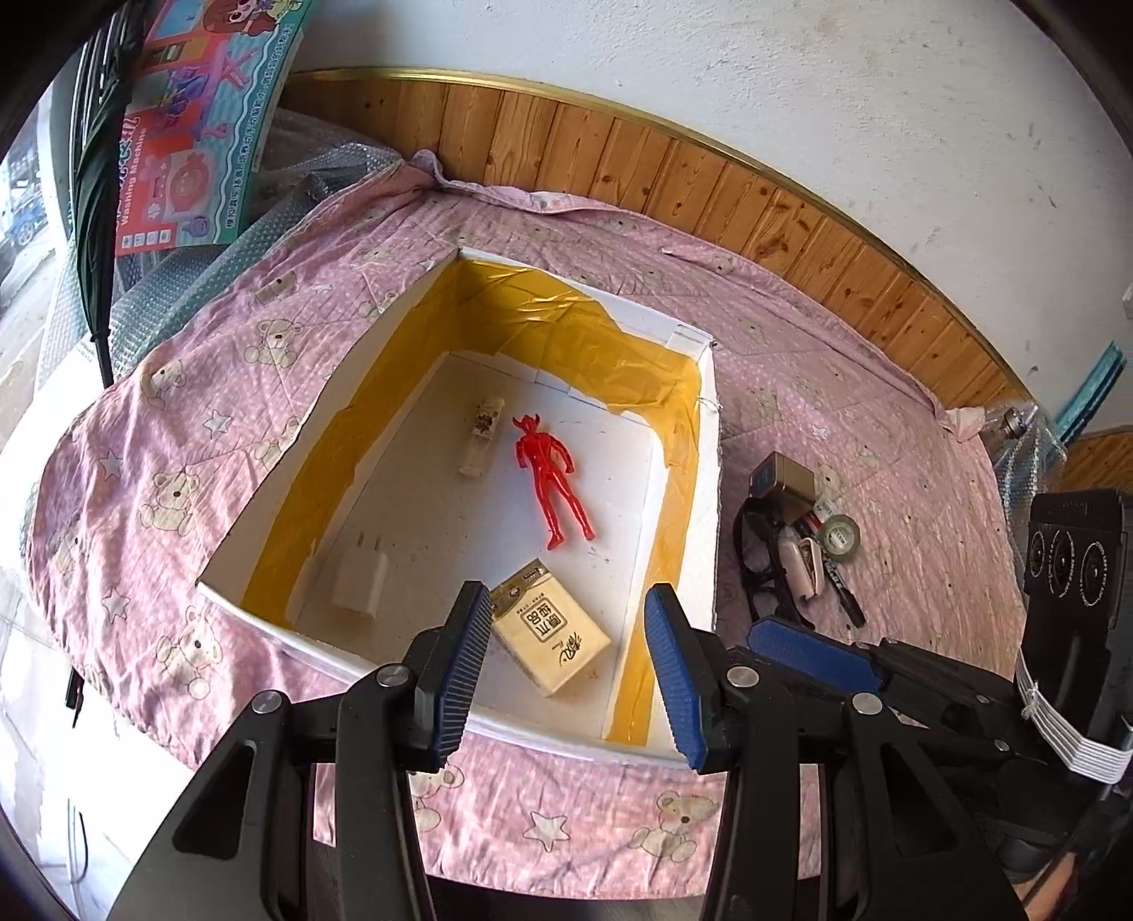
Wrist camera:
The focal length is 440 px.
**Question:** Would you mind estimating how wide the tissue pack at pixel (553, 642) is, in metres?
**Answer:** Somewhere near 0.07 metres.

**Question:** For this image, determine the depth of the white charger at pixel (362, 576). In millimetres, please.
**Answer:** About 254 millimetres from the camera.

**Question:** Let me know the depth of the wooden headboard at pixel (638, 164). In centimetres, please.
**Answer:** 55 centimetres.

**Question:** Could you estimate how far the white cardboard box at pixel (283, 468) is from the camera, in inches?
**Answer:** Maybe 7 inches.

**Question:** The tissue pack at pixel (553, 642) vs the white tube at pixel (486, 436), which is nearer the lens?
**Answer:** The tissue pack, it seems.

